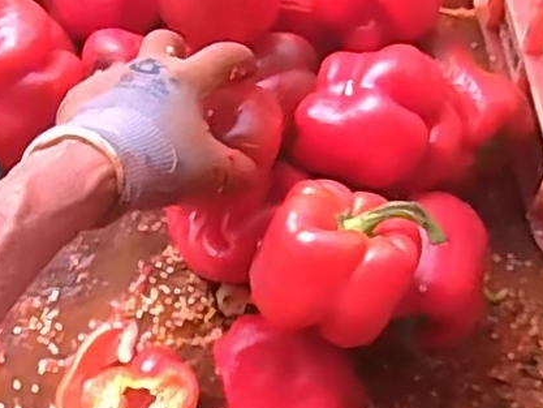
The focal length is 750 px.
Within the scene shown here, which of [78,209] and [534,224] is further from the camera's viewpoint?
[534,224]

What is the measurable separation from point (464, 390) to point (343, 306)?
174 millimetres

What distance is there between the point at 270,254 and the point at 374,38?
0.663 ft

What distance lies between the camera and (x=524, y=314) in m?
0.568

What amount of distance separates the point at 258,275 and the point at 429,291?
0.109 meters

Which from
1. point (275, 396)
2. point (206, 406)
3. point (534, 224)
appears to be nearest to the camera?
point (275, 396)

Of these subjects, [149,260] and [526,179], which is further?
[526,179]

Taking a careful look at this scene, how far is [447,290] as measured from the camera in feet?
1.561

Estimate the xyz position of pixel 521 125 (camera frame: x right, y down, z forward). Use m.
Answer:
(0.173, -0.056, 0.579)

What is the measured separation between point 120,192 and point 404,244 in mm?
168

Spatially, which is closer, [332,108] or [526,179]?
[332,108]

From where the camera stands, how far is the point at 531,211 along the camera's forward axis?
586 millimetres

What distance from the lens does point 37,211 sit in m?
0.299

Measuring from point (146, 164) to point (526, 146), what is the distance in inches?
13.14

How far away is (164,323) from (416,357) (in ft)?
0.555

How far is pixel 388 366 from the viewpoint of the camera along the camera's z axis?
533 mm

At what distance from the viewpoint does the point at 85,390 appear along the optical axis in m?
0.478

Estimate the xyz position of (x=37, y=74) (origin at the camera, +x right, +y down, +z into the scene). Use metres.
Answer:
(-0.157, -0.087, 0.489)

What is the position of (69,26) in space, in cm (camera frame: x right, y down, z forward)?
(-14.5, -12.8, 52.7)

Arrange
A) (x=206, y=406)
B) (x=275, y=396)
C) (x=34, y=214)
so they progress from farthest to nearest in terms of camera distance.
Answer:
(x=206, y=406)
(x=275, y=396)
(x=34, y=214)

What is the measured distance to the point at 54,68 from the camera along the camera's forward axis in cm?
49.7

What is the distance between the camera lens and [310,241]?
1.348 feet

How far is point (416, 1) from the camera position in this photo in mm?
525
